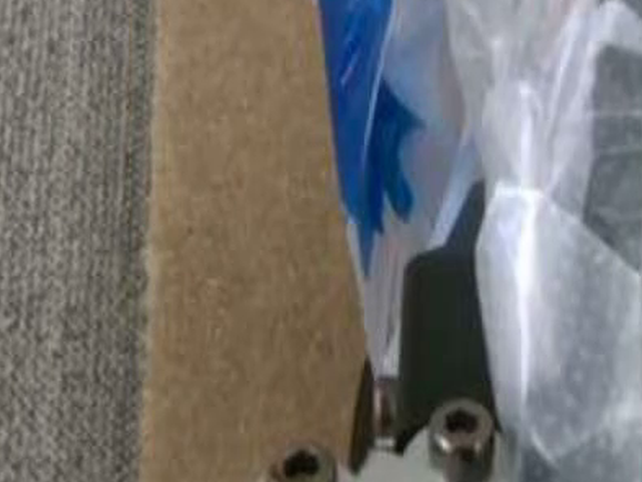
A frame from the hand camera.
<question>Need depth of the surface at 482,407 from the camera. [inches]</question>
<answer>3.8 inches.</answer>
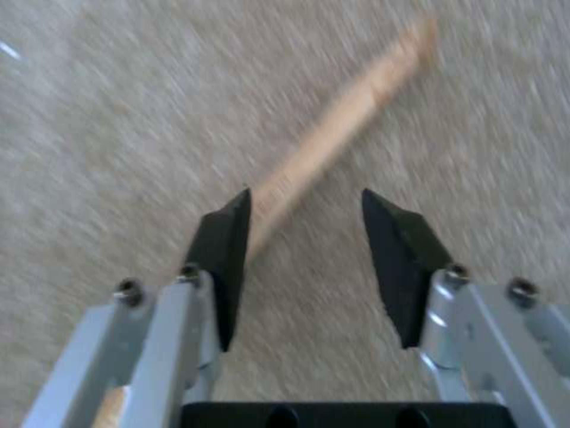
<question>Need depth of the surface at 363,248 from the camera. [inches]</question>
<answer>5.4 inches.</answer>
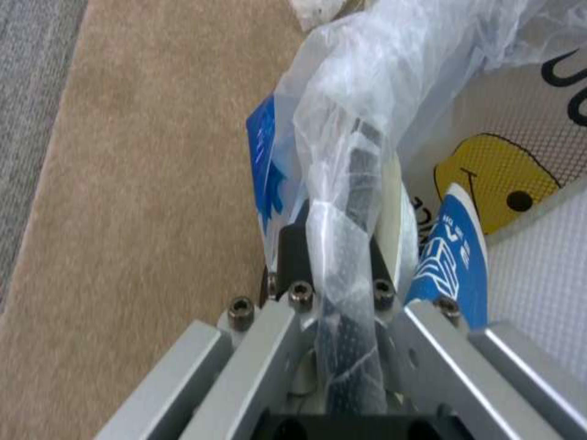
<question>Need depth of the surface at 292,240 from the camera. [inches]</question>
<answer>4.7 inches.</answer>
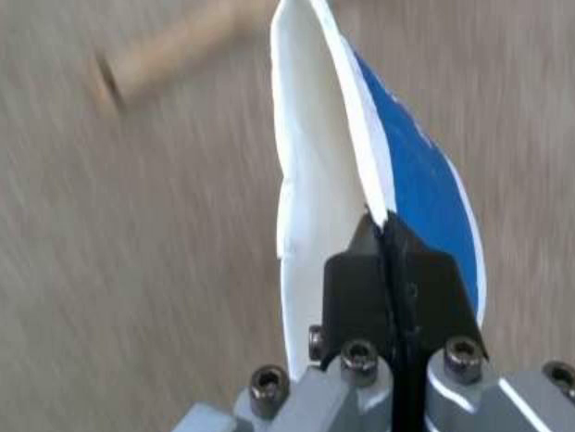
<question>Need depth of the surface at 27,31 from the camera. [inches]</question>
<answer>13.5 inches.</answer>
